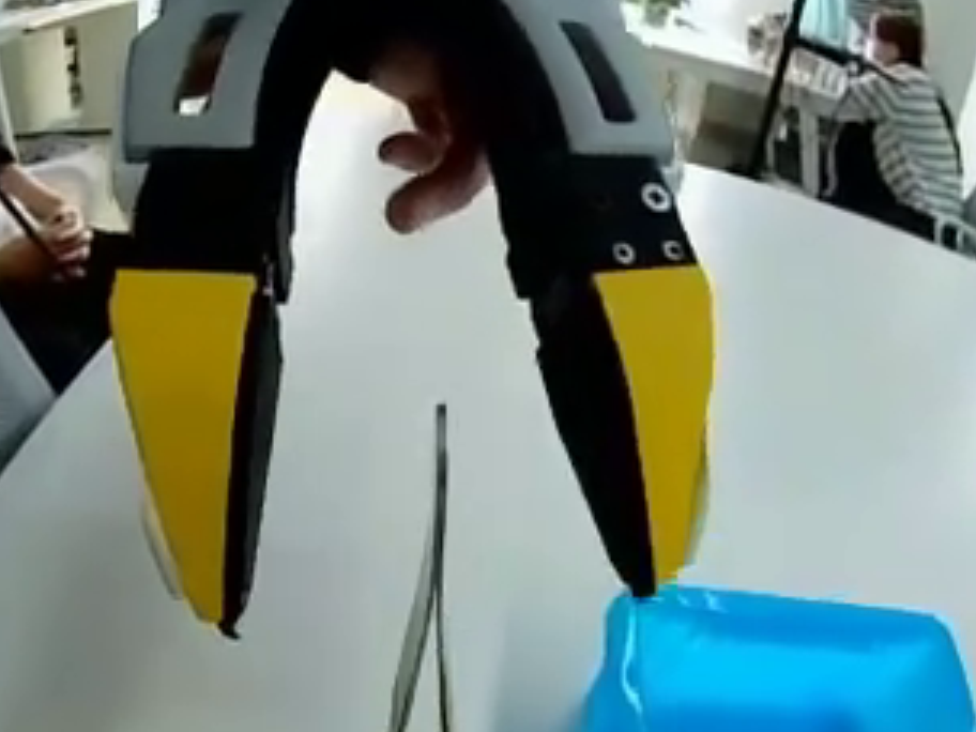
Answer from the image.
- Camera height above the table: 19.2 cm.
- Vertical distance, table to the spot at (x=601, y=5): 18.4 cm.
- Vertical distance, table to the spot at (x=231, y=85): 16.8 cm.
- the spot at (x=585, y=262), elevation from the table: 14.8 cm.
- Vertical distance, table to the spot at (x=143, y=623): 0.0 cm.
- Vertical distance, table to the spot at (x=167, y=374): 13.9 cm.
